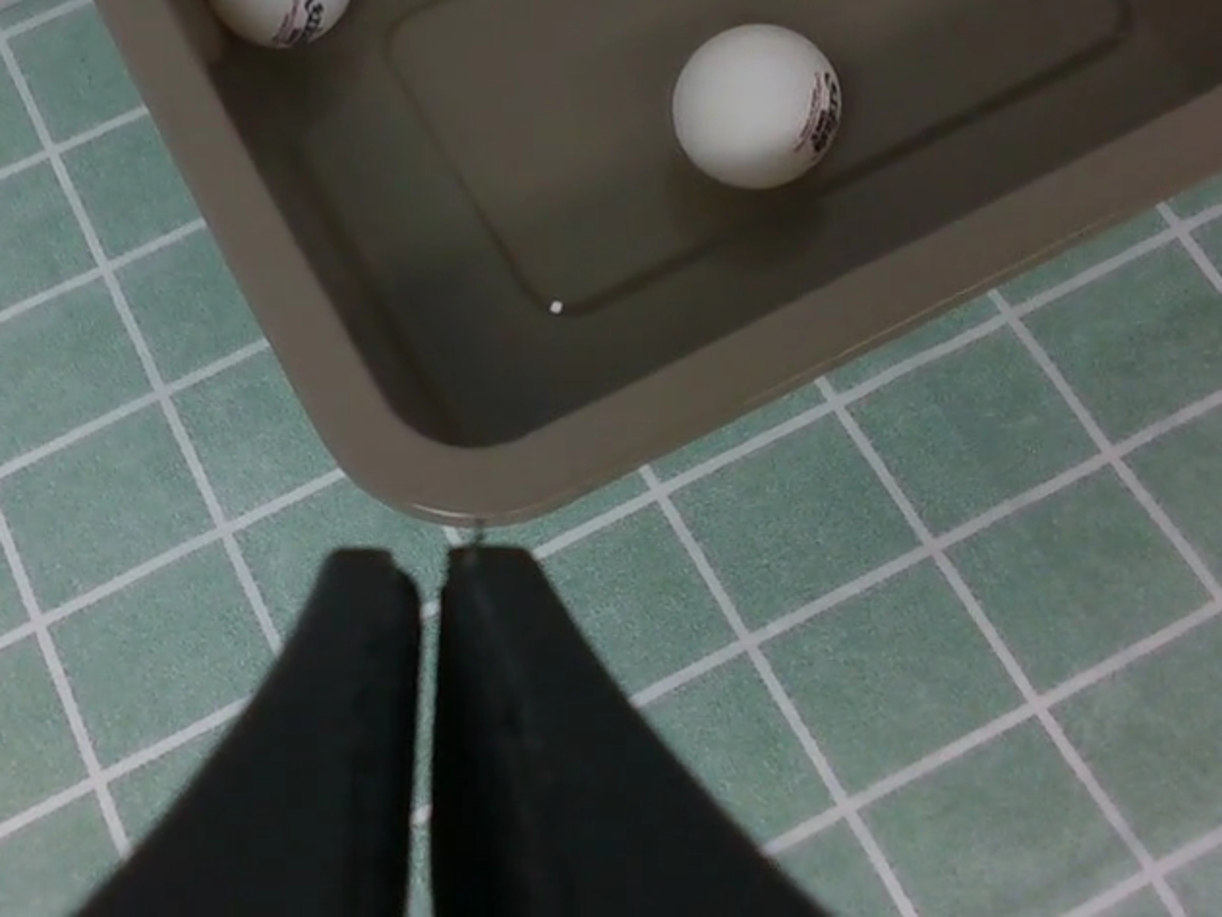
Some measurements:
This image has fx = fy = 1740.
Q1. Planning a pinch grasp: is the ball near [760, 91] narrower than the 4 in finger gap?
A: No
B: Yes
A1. B

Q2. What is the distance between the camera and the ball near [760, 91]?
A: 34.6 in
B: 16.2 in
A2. B

